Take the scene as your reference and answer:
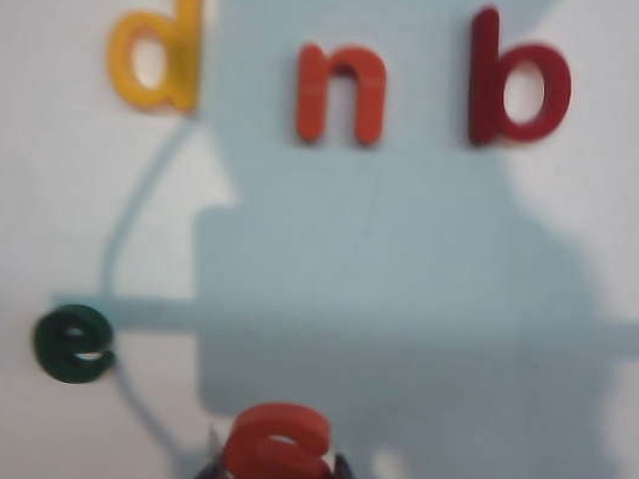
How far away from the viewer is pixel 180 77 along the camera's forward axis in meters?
0.139

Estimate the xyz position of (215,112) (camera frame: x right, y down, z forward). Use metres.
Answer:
(-0.027, -0.033, 0.145)

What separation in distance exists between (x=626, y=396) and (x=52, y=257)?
0.167 m

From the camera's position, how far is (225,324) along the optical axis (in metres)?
0.159

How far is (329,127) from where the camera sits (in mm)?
143

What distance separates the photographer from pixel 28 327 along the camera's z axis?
16.6 cm

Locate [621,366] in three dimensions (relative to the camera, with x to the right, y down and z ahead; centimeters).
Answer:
(8.3, 3.5, 14.9)

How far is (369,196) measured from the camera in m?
0.146

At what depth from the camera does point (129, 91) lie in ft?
0.464

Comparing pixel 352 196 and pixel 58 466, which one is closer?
pixel 352 196

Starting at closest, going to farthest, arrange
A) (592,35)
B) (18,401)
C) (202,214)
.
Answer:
(592,35)
(202,214)
(18,401)

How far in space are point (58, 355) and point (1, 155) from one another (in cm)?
5.9

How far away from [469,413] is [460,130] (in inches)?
3.17

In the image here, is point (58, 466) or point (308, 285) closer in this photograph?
point (308, 285)

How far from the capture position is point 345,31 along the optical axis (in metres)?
0.137

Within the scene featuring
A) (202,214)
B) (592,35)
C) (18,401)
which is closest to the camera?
(592,35)

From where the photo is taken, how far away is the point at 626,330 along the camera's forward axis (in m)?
0.146

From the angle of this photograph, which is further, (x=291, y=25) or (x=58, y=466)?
(x=58, y=466)

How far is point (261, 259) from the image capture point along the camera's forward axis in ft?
0.502

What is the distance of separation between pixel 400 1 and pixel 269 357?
10.2 cm

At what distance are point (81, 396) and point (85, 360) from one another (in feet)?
0.047

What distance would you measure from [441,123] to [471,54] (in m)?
0.017

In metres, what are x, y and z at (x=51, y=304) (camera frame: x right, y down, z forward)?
(-0.079, 0.019, 0.163)
